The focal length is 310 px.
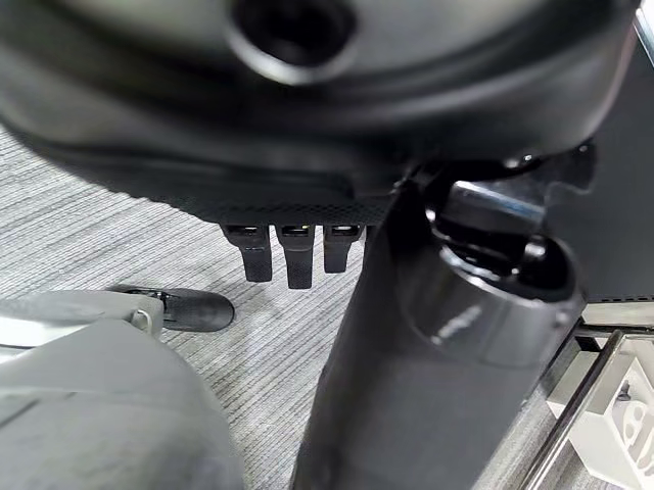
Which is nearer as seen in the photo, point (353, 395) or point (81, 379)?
point (353, 395)

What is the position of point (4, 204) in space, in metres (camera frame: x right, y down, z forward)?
(-0.528, -0.083, 0.477)

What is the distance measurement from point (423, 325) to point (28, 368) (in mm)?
204

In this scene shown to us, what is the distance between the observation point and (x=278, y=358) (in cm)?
61.0

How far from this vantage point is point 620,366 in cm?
75.0

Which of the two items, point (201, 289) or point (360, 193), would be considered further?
point (201, 289)

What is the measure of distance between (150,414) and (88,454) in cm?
4.3

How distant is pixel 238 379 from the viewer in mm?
581

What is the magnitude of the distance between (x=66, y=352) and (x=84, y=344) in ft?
0.057

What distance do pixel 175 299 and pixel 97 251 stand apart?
150 millimetres

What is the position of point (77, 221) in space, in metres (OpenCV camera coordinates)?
(-0.436, -0.060, 0.510)

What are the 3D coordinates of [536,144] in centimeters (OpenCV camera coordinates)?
(3.7, -2.1, 5.8)

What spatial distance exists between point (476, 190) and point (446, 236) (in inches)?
0.47

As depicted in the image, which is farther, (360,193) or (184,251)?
(184,251)

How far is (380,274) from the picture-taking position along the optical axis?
0.083m

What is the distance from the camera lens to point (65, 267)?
0.501 m

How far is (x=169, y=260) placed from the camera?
552 millimetres

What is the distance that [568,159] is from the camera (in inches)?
2.64

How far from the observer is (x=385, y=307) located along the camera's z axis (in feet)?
0.275

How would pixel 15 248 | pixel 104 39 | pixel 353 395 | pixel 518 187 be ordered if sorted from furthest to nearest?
pixel 15 248 > pixel 353 395 > pixel 518 187 > pixel 104 39

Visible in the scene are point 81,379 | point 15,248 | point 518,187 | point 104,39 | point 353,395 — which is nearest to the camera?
point 104,39

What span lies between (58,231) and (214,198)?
1.989ft

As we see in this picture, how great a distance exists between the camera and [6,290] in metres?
0.473
